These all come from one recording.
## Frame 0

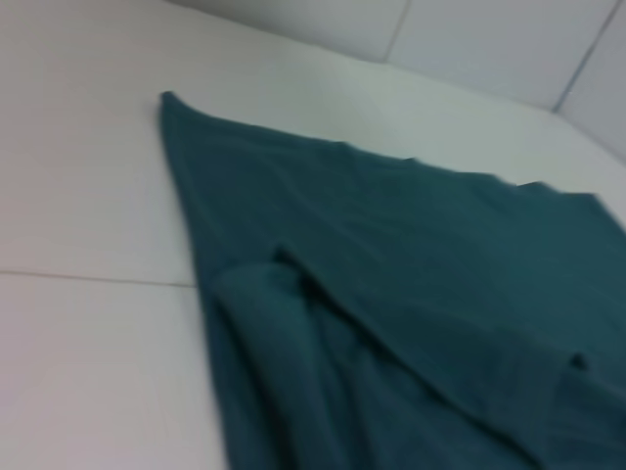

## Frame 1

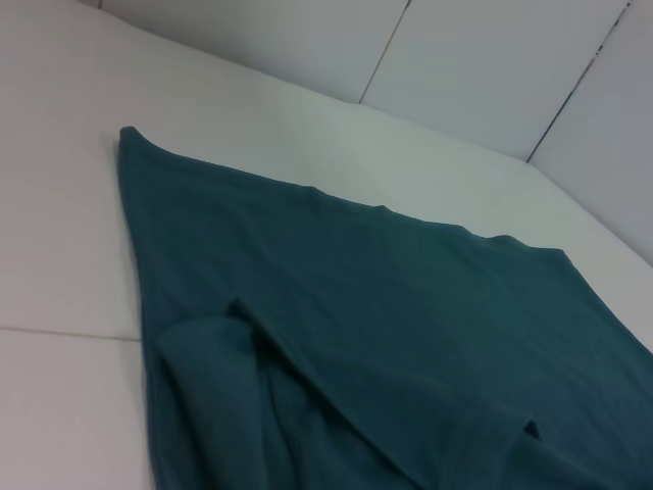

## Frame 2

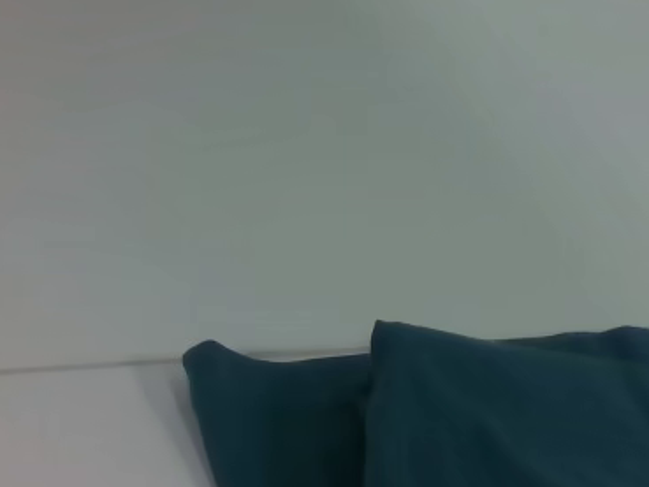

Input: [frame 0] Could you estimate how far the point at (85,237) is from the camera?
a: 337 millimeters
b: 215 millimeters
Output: a
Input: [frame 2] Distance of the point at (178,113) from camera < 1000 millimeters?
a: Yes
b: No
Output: a
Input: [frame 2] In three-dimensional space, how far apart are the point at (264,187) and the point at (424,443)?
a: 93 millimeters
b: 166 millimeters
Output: b
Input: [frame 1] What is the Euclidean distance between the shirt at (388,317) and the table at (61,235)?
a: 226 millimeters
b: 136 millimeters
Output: a
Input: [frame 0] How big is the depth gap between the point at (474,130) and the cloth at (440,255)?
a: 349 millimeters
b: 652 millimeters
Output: a
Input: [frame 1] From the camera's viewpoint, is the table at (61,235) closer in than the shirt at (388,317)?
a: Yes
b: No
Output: a
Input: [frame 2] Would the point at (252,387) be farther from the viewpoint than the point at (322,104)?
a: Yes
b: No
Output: b
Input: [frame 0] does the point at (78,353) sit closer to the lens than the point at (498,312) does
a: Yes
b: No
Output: a
